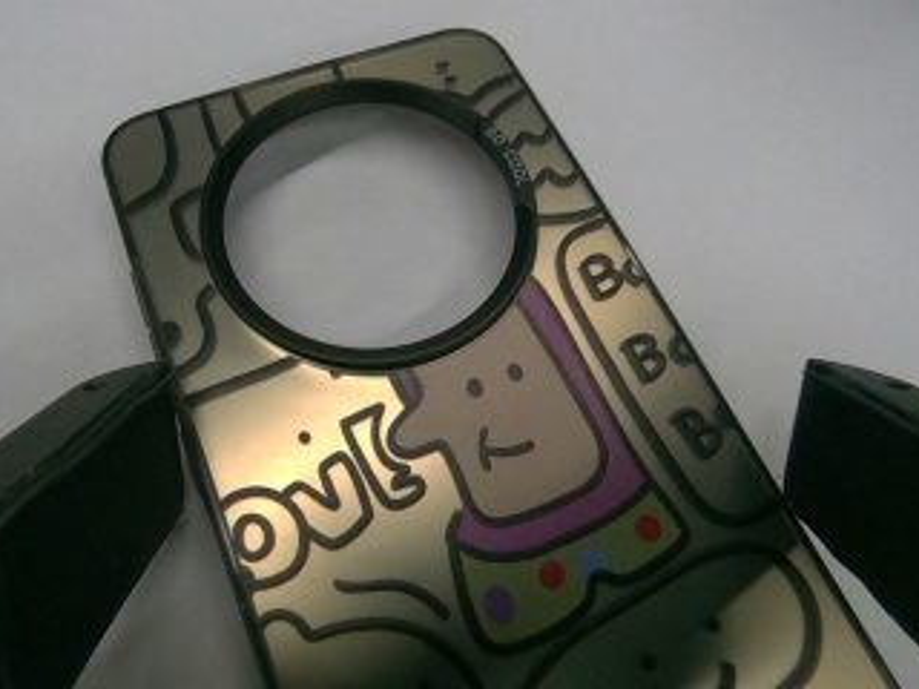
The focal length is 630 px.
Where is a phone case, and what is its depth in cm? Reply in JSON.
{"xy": [498, 512], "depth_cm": 8.9}
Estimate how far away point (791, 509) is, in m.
0.085
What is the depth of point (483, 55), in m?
0.121
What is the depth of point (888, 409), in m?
0.070
